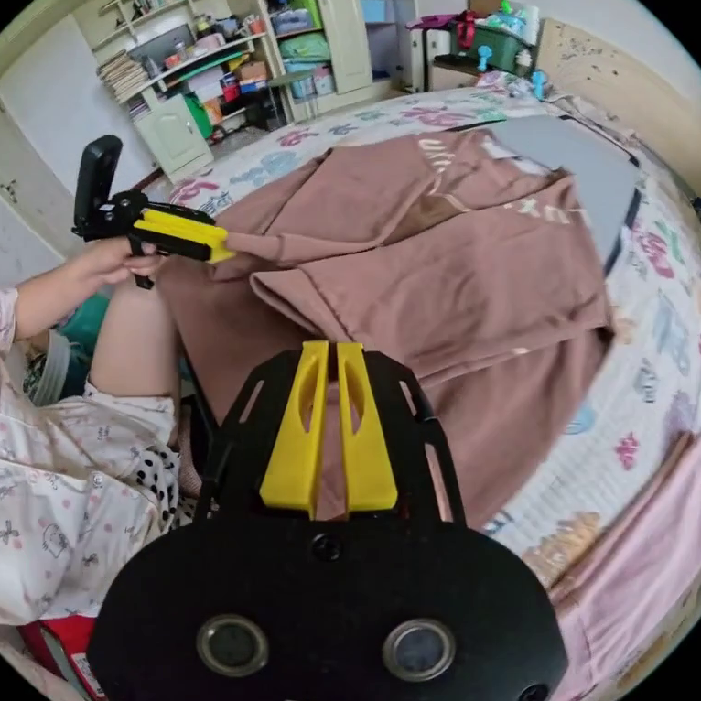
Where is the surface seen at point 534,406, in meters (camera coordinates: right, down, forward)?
(0.281, 0.084, 0.333)

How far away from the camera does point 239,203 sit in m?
0.605

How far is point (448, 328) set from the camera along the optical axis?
15.02 inches

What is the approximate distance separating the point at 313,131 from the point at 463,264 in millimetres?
898

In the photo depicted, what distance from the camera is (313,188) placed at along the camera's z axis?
57.7cm

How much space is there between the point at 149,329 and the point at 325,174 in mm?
619

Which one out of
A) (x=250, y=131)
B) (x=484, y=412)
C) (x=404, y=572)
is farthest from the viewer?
(x=250, y=131)

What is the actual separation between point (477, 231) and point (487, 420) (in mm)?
353

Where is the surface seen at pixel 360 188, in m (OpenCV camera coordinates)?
(0.028, -0.387, 0.555)

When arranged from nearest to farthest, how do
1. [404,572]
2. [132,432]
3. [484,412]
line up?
[404,572] < [484,412] < [132,432]

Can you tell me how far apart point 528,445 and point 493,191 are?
559 mm

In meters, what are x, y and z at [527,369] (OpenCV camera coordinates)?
(0.275, 0.028, 0.350)

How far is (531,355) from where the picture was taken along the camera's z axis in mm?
355

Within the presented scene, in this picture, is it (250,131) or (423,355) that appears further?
(250,131)

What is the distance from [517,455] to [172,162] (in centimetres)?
350.5

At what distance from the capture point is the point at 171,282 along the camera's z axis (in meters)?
0.515

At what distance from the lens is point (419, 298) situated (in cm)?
41.1

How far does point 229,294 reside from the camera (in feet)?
1.531

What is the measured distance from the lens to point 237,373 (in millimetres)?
397

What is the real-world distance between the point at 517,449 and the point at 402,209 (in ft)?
1.634

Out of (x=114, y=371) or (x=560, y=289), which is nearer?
(x=560, y=289)

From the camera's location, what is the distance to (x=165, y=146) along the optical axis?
1787 mm
